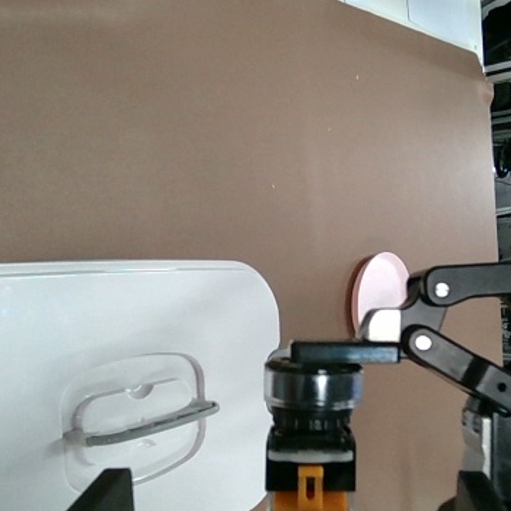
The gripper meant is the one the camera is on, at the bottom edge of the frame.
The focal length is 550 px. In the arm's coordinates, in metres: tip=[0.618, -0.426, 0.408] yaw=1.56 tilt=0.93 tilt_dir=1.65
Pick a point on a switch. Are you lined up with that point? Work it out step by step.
Switch: at (312, 460)
Going straight down, the gripper lands at: (294, 500)
Offset right in the image ~ 0.002 m
Offset up in the image ~ 0.013 m
Image right, in the arm's axes = (cos(yaw), sin(yaw)) = (cos(1.56), sin(1.56)) = (0.011, 1.000)
Image up, in the arm's axes = (-sin(yaw), cos(yaw)) = (-1.000, 0.011)
Move = offset right * image right + offset up * image up = 0.002 * (0.011, 1.000) + 0.013 * (-1.000, 0.011) = (-0.013, 0.002) m
Goal = tip + move = (0.618, -0.426) + (-0.013, 0.002) = (0.605, -0.424) m
Length of the move = sqrt((-0.013)**2 + 0.002**2) = 0.013 m
Lined up (within 0.02 m)? 0.013 < 0.02, so yes
